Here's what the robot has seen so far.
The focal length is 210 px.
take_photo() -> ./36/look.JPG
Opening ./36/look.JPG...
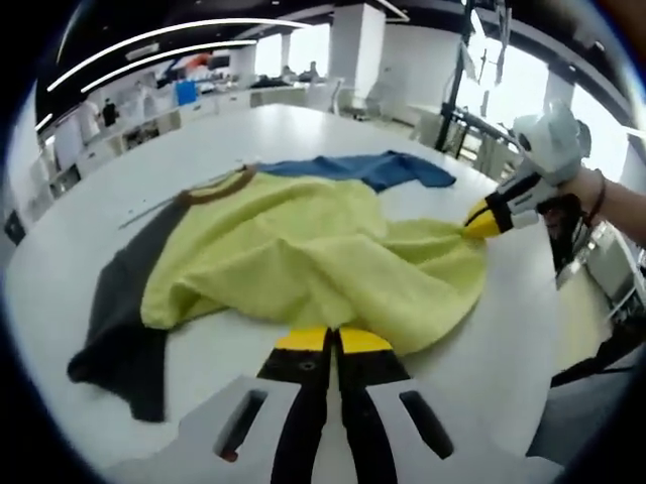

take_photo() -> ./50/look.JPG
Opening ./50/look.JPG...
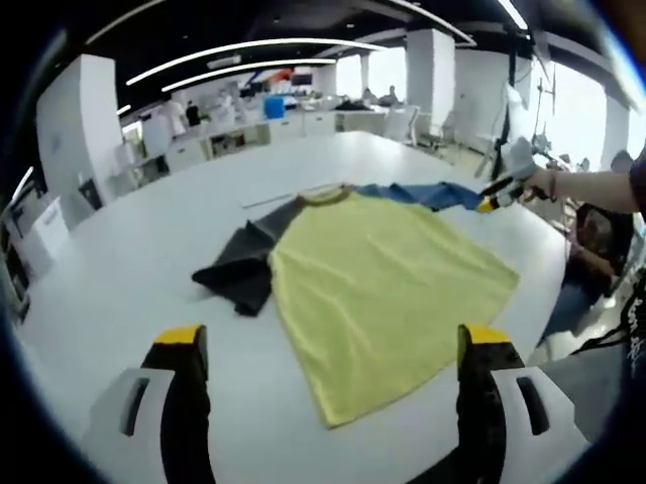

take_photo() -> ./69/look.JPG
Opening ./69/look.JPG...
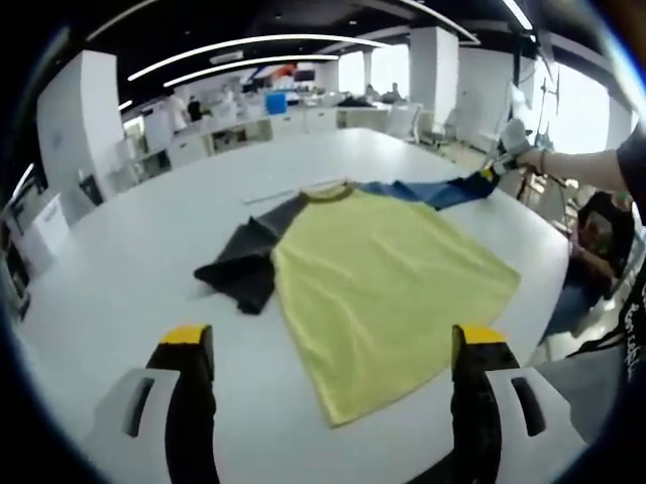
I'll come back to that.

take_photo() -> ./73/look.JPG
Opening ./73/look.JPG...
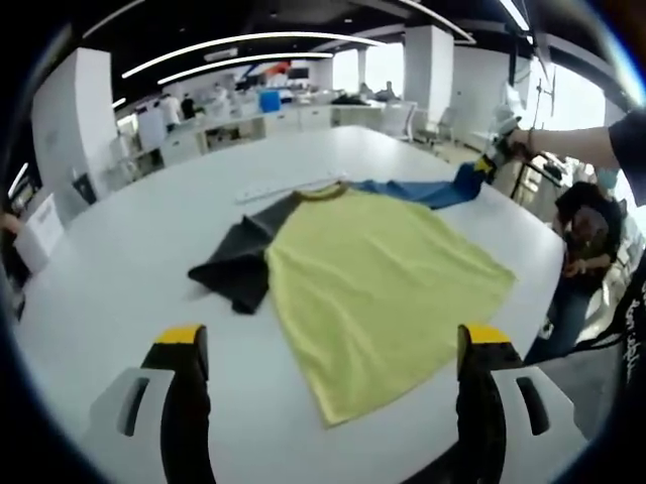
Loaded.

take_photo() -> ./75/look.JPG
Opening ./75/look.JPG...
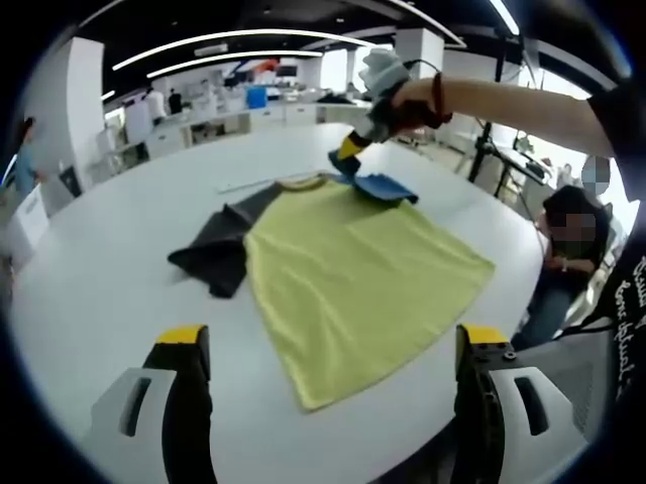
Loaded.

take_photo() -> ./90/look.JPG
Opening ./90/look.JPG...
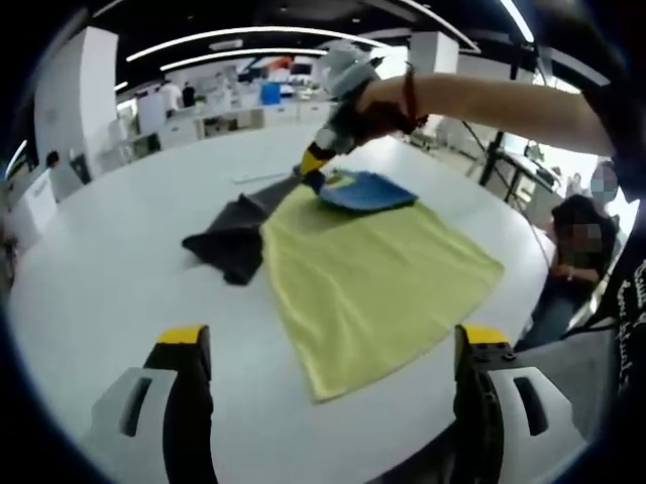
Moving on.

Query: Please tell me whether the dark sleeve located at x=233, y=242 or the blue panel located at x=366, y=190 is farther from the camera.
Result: the blue panel
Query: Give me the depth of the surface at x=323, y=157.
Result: about 27.6cm
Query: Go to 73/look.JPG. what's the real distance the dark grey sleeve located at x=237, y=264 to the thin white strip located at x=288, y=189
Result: about 27.0cm
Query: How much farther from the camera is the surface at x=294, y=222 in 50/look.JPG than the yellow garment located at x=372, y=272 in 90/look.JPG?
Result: 13.2cm
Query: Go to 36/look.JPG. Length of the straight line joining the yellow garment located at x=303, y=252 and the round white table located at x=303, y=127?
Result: about 53.8cm
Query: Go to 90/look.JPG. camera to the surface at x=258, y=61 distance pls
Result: about 458.5cm
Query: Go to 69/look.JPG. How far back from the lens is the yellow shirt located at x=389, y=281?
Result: about 28.8cm
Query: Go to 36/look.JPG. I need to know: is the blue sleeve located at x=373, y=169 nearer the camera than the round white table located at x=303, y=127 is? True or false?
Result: true
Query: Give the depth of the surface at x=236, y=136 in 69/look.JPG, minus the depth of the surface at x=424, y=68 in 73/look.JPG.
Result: 97.0cm
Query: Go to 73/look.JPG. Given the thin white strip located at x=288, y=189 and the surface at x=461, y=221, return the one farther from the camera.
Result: the thin white strip located at x=288, y=189
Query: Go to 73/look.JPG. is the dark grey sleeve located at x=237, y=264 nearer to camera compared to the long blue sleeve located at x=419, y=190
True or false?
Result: true
